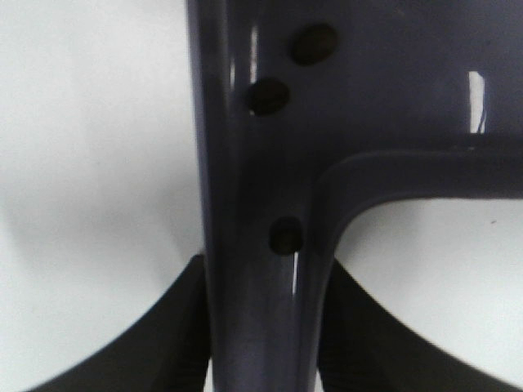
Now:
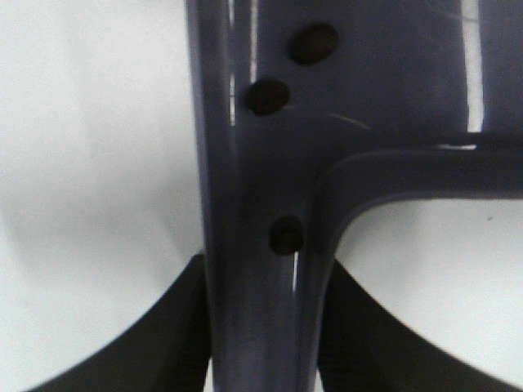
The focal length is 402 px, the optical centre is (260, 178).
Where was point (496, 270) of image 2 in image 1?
[498, 272]
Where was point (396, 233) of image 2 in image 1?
[396, 235]
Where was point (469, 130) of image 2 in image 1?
[469, 130]
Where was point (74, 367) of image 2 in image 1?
on the gripper
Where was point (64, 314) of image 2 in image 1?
[65, 314]
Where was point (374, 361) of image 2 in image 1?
on the gripper
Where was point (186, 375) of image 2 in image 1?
on the gripper
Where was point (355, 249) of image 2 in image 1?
[355, 250]
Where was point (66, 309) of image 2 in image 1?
[67, 310]
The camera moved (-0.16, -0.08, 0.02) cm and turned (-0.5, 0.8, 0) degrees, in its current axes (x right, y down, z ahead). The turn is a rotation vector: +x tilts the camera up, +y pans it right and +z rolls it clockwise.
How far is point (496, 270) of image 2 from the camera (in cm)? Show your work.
Same point in image 1: (498, 272)
Lens distortion: small
Without the rotation = (498, 272) rotated by (0.5, -0.8, 0) degrees = (490, 268)
Disparity in x = 490 − 496 = -6 px, too small to triangulate
Depth by eye ≈ 11.8 cm
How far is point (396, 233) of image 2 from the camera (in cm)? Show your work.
Same point in image 1: (396, 235)
Lens distortion: small
Without the rotation = (396, 235) rotated by (0.5, -0.8, 0) degrees = (390, 231)
Disparity in x = 390 − 396 = -6 px, too small to triangulate
Depth by eye ≈ 11.3 cm
